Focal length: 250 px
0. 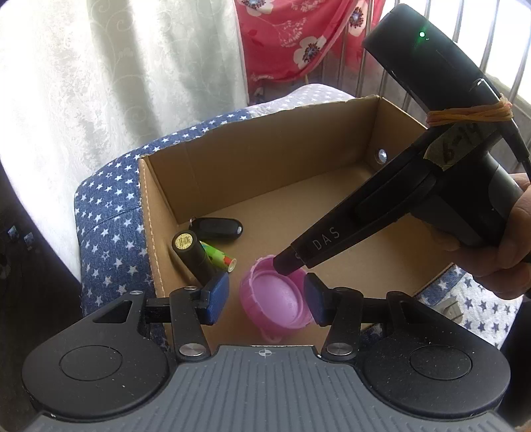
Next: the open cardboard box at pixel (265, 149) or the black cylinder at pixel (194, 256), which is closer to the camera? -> black cylinder
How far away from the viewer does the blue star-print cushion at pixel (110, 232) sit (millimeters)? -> 286
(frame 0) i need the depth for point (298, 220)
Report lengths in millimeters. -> 289
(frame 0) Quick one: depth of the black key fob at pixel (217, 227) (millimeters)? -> 268
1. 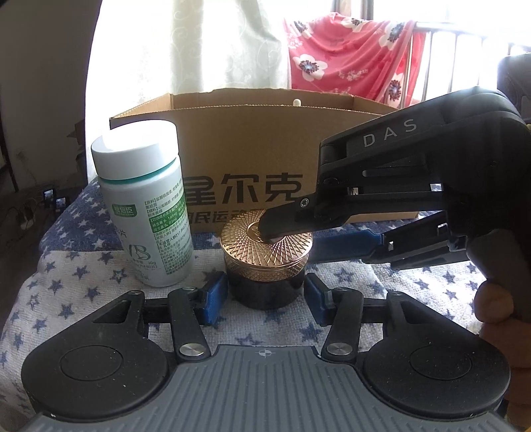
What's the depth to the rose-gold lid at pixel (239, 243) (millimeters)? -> 134
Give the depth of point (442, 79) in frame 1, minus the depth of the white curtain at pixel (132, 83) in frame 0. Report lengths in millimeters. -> 145
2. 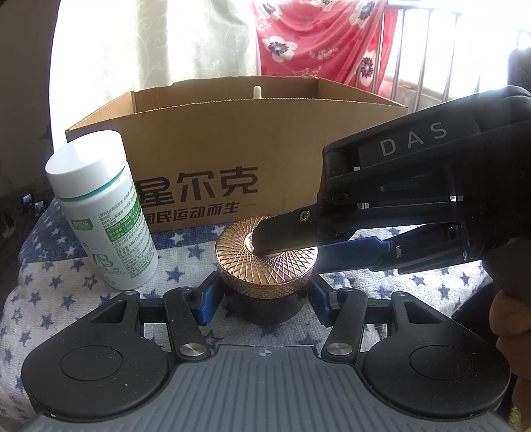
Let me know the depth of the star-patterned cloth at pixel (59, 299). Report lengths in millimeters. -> 136
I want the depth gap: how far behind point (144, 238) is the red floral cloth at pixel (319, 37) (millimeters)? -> 955
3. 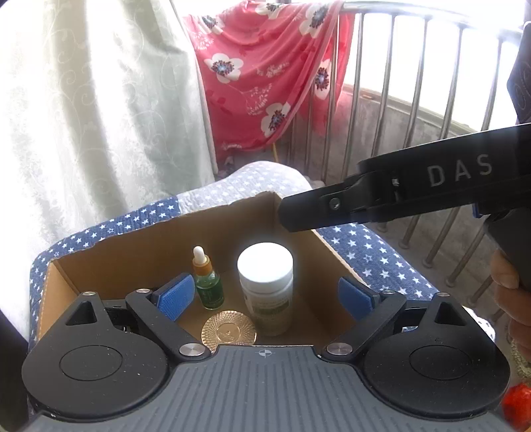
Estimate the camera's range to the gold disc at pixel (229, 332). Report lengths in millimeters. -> 226
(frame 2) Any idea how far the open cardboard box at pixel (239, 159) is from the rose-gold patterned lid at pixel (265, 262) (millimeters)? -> 97
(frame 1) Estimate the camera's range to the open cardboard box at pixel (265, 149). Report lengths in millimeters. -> 179
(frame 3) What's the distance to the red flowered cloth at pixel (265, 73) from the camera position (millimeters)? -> 1083
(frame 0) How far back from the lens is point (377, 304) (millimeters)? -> 87
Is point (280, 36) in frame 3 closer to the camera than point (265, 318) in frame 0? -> No
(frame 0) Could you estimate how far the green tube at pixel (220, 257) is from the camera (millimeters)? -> 244
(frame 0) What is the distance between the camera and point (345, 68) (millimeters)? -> 1112
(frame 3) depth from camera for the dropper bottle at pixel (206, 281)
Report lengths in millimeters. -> 260
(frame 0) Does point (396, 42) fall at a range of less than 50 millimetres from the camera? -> No
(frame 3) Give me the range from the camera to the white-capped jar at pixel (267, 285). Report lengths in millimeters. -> 205
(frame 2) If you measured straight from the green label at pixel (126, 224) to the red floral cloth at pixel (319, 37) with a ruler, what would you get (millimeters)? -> 1465
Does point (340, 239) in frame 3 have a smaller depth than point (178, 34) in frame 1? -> Yes
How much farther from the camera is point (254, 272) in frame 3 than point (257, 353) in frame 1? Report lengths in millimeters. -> 148
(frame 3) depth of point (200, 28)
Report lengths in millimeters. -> 1100
